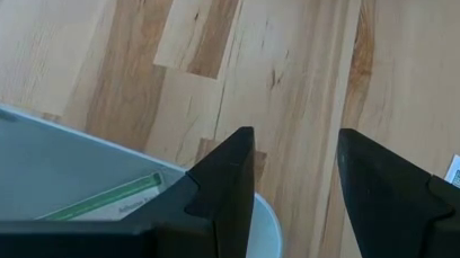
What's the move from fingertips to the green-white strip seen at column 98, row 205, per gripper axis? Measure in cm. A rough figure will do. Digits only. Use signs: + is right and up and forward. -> [-11, -9, 8]
